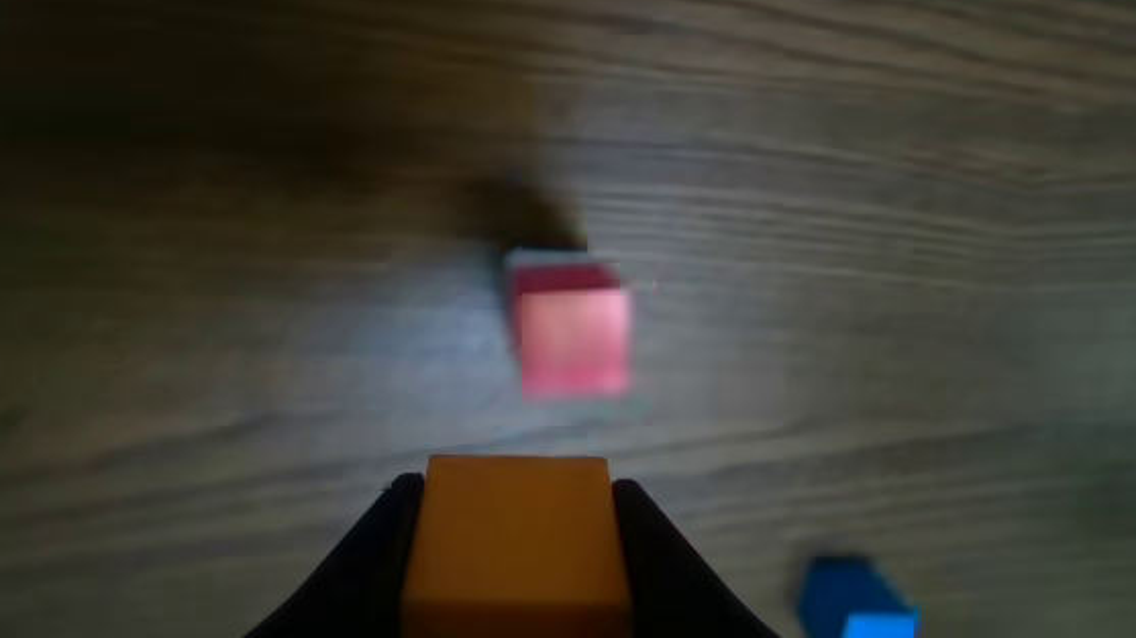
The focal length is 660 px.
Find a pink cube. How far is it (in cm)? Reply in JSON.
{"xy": [572, 331], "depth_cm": 15.8}
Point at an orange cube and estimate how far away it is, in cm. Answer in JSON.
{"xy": [504, 537], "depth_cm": 7.6}
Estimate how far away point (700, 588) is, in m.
0.06
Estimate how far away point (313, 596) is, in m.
0.06
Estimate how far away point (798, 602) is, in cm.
24.7
